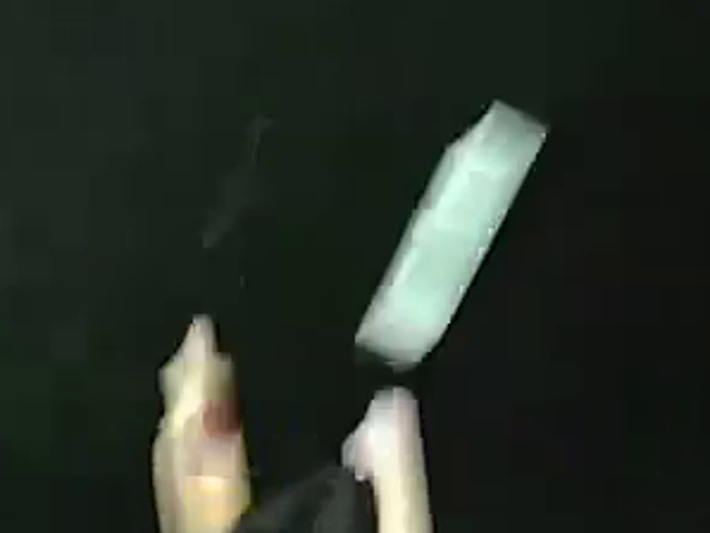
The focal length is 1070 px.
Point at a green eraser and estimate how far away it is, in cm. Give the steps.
Position in the image: (449, 231)
Edge pixels: (383, 361), (514, 108)
Span in the image = sqrt((514 - 383)**2 + (361 - 108)**2) = 285 px
Real span ~ 7.1 cm
Distance from the camera = focal length * real span / span in the image = 1070 * 7.1 / 285 = 26.7 cm
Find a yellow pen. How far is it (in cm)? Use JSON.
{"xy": [196, 446], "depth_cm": 23.9}
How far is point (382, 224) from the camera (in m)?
0.258
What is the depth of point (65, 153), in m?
0.247
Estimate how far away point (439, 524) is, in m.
0.250
